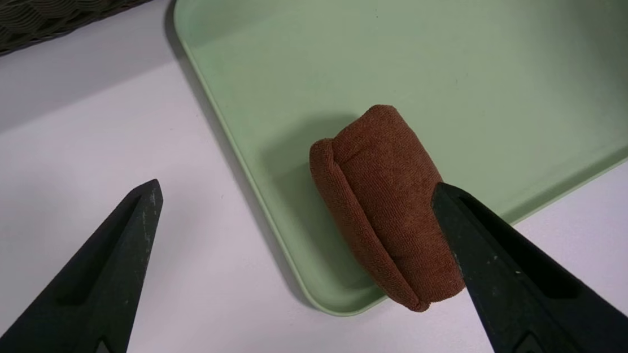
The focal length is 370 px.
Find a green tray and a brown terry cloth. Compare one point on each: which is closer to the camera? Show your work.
Green tray: at (501, 72), depth ≈ 30.8 cm
Brown terry cloth: at (375, 177), depth ≈ 21.7 cm
Compare the depths: 21.7 < 30.8
Closer to the camera: brown terry cloth
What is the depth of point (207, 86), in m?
0.272
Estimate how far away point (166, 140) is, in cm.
26.6
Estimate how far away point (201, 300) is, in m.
0.258
